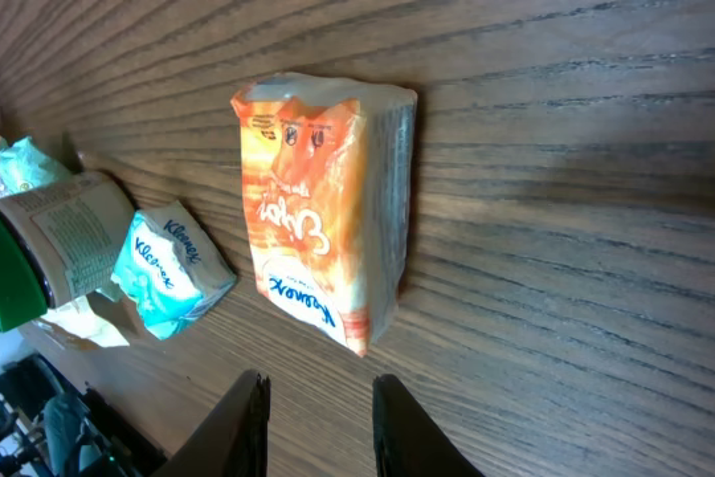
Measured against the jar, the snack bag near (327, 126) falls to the right in the image.
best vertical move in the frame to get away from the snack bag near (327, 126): down
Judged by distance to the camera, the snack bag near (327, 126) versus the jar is closer.
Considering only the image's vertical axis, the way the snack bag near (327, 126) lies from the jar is up.
